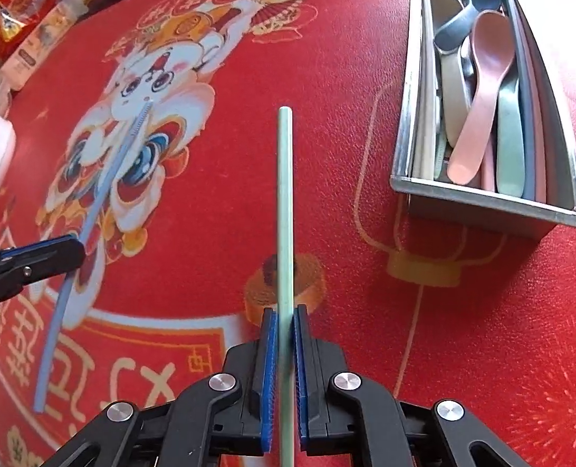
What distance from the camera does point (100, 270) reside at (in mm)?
222

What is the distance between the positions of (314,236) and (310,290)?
3.0 cm

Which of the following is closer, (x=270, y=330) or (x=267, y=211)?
(x=270, y=330)

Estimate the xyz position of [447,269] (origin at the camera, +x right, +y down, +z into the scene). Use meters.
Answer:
(0.080, 0.018, 0.150)

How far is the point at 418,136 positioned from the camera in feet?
0.49

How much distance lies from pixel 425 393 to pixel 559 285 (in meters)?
0.09

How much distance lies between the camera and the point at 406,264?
0.16 meters

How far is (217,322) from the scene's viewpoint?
178mm

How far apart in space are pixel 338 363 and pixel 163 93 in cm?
29.2

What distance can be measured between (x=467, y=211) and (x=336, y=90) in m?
0.13

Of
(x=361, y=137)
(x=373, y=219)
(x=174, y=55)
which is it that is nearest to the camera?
(x=373, y=219)

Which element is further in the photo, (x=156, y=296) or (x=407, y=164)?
(x=156, y=296)

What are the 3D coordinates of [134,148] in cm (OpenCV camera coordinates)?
(-13.5, -7.6, 26.0)

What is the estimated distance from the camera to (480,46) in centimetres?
16.6

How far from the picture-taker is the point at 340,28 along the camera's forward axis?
0.24m

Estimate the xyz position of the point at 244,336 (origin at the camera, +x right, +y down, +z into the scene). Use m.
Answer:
(-0.024, 0.056, 0.170)

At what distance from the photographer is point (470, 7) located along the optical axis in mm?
172

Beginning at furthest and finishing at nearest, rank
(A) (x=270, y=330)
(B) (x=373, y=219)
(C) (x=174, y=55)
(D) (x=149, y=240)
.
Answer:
1. (C) (x=174, y=55)
2. (D) (x=149, y=240)
3. (B) (x=373, y=219)
4. (A) (x=270, y=330)

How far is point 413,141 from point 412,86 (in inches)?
1.38

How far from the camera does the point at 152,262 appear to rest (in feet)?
0.68

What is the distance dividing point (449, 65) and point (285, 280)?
6.61 inches

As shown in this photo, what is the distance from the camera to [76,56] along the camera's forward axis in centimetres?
44.3

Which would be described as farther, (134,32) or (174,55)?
(134,32)
